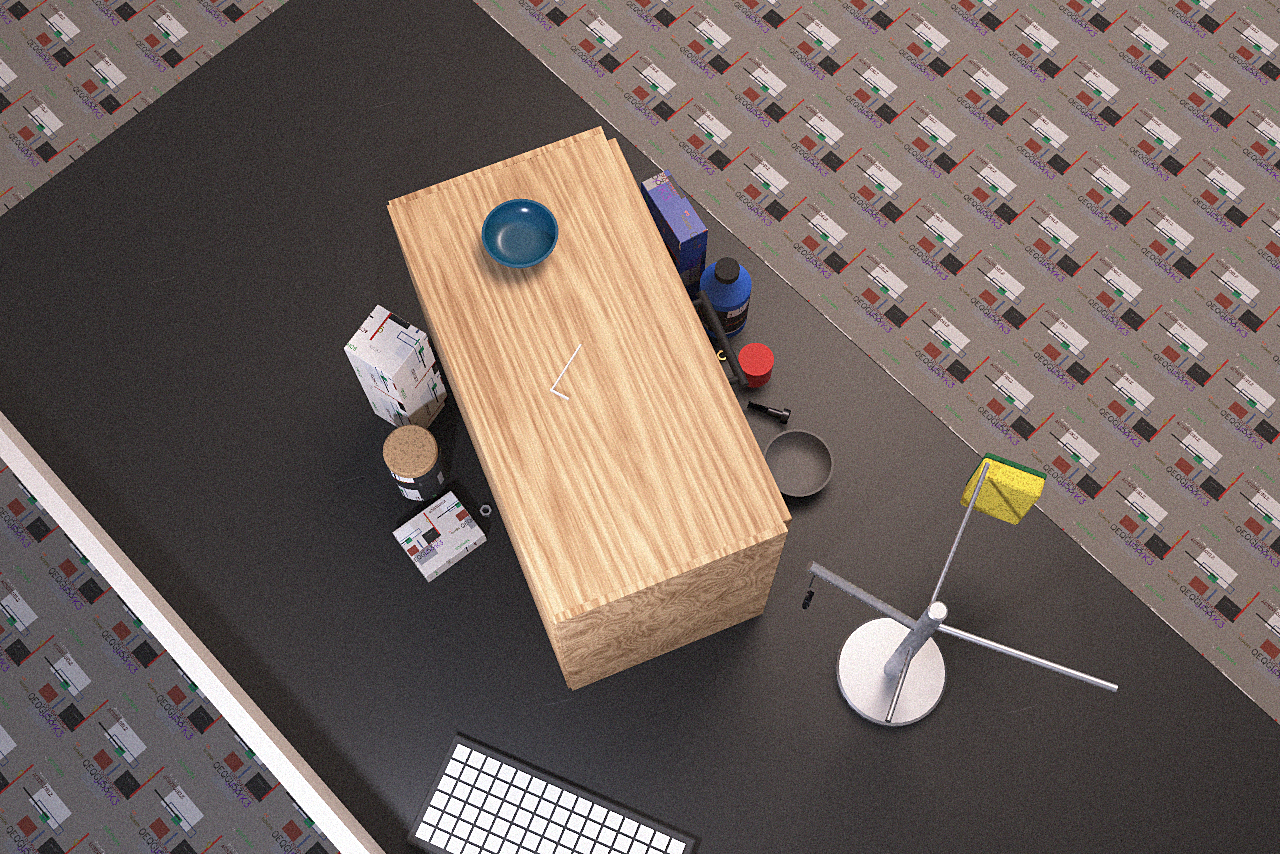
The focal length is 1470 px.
**Question:** distance camera the sponge at (x=1004, y=489)
Give it in m.
**Answer:** 1.56 meters.

**Question:** distance camera the bottle at (x=726, y=295)
Give it in m.
**Answer:** 1.78 meters.

**Question:** distance camera the bowl at (x=520, y=233)
Give it in m.
**Answer:** 1.54 meters.

